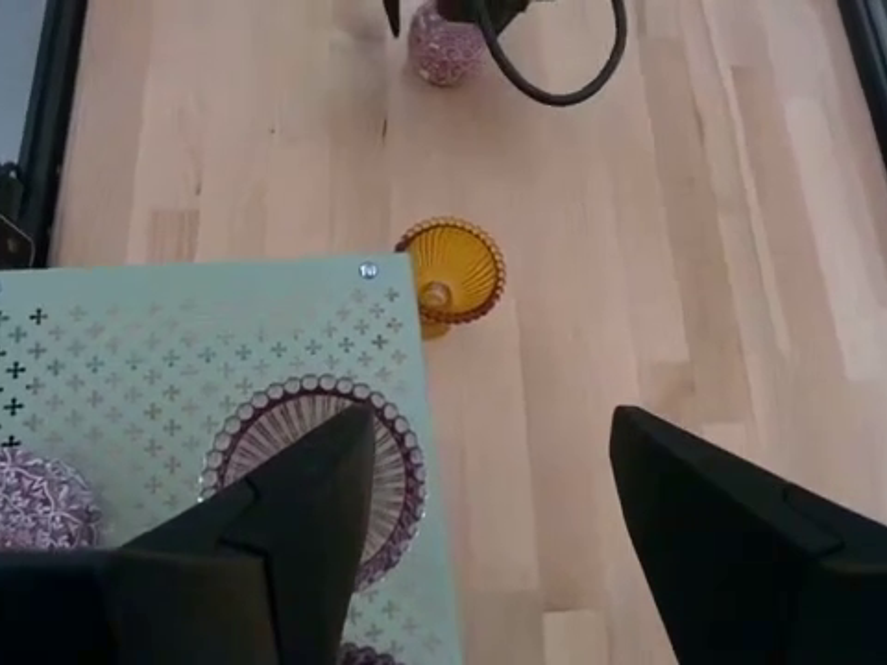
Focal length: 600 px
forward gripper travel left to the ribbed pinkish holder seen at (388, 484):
6.7 cm
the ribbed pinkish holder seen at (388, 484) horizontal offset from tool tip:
2.9 cm to the left
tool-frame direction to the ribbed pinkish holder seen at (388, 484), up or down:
down
